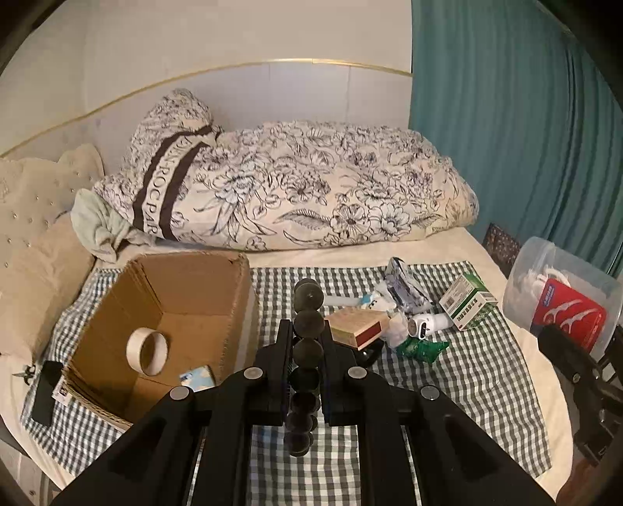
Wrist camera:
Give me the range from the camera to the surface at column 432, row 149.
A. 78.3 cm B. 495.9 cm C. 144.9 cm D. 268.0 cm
A
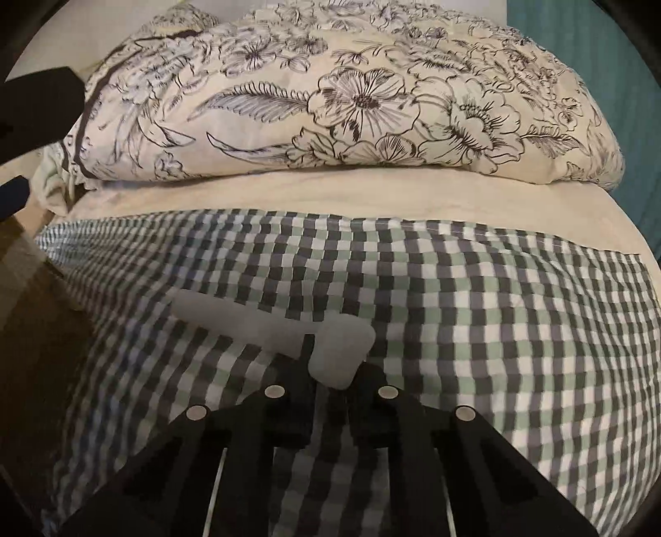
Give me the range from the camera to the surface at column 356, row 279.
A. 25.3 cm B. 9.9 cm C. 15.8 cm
C
